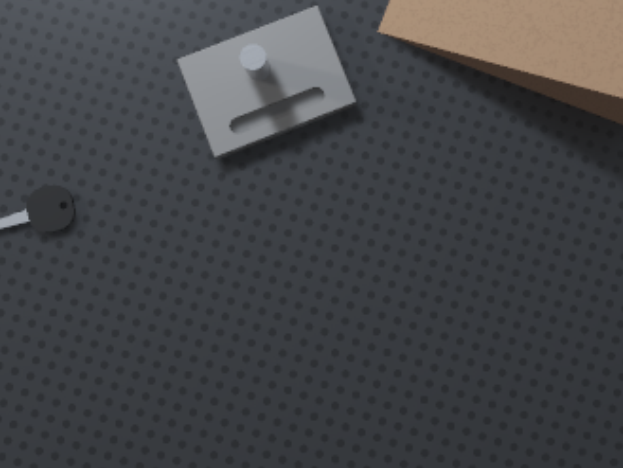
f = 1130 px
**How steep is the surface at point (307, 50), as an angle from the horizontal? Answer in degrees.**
0°

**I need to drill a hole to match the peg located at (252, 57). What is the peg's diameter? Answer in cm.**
1.3 cm

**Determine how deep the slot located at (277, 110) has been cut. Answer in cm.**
0.4 cm

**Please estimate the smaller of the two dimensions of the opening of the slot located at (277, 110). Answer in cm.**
0.9 cm

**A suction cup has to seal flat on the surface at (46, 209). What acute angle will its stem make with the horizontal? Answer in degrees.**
90°

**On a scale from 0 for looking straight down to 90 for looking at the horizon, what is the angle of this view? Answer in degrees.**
4°

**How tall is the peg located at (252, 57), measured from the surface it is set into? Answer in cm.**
2.8 cm

